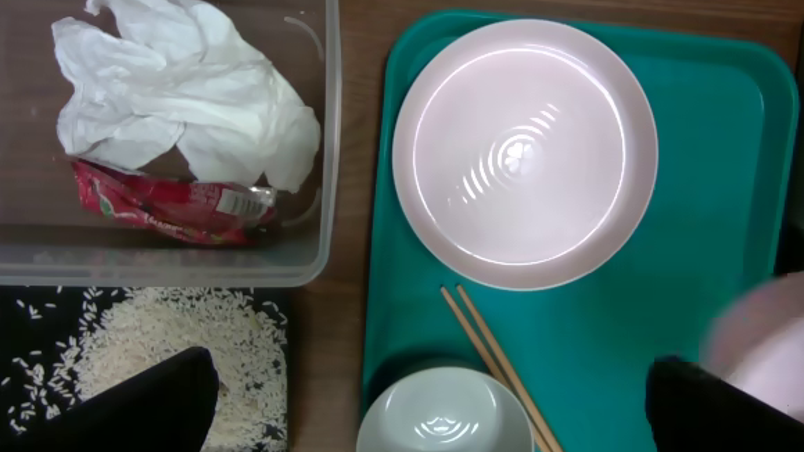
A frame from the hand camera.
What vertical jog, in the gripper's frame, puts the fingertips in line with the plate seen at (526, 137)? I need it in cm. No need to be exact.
down 2 centimetres
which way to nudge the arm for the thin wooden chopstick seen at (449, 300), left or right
right
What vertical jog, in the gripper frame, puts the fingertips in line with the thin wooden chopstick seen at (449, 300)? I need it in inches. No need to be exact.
down 5 inches
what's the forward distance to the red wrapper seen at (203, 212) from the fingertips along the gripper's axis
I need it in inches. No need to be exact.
roughly 8 inches
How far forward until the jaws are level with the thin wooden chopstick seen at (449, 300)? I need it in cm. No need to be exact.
roughly 20 centimetres
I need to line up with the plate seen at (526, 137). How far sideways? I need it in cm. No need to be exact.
right 7 centimetres
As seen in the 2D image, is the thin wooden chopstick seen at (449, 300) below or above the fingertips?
above
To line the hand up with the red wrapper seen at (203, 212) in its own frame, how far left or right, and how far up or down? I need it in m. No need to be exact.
left 0.16 metres, down 0.06 metres
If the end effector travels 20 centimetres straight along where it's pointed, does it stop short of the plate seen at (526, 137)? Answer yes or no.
yes
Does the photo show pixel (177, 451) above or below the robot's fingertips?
below
